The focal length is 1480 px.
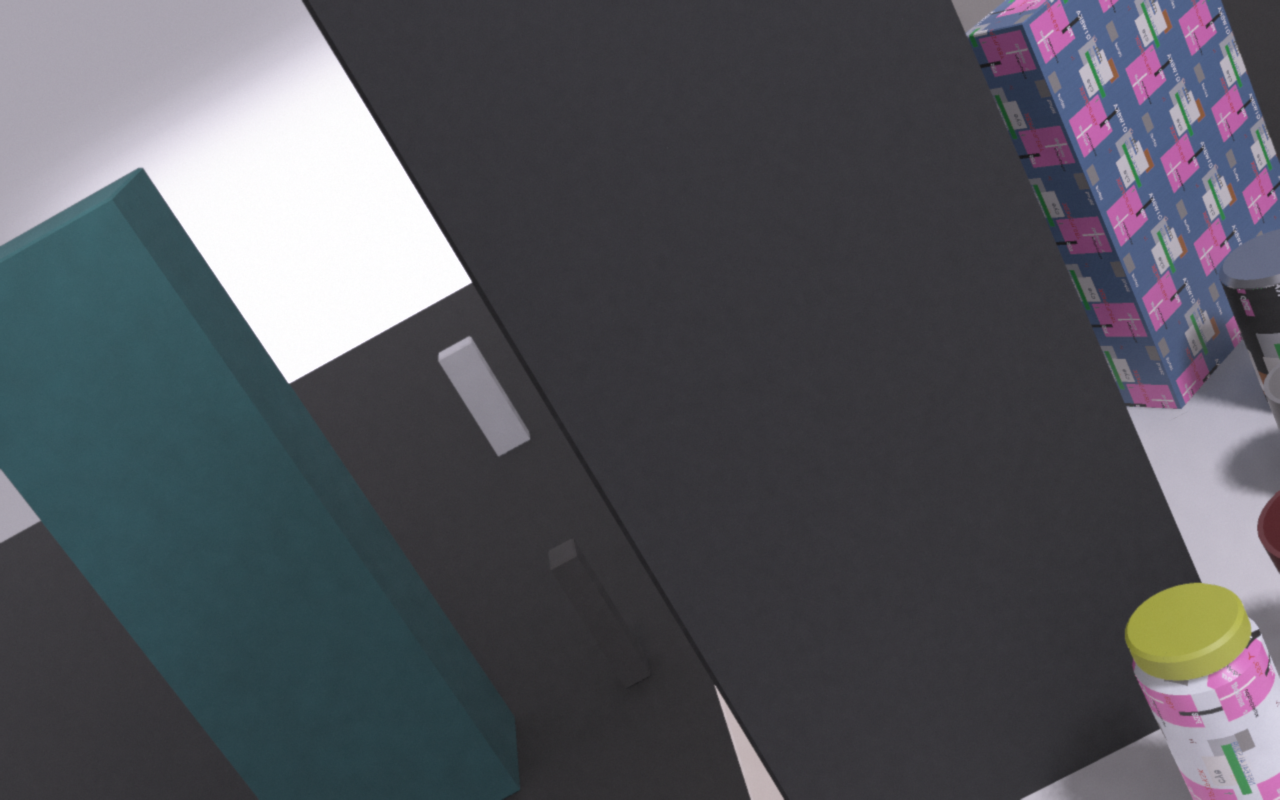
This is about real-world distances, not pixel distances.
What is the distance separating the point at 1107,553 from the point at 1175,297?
363 mm

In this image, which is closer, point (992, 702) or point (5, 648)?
point (992, 702)

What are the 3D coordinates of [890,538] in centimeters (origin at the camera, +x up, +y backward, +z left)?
(-7.2, -76.6, -13.0)

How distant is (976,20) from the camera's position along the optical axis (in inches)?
193.84

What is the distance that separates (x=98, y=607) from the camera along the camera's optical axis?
4330 mm

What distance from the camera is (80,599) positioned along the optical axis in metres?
4.479

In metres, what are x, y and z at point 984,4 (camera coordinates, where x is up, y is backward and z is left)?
(1.299, -4.857, -1.132)

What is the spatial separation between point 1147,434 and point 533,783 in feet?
5.201

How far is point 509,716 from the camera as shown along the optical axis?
2.611m

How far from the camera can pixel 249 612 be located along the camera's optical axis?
2.269 m

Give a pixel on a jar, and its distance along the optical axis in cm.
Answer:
(1210, 690), 68.3 cm

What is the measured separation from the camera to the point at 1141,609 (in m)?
0.723

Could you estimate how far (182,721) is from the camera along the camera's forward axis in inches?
131.65

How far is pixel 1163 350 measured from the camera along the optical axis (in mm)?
1073

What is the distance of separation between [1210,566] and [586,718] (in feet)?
5.658

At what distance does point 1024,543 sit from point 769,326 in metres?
0.187
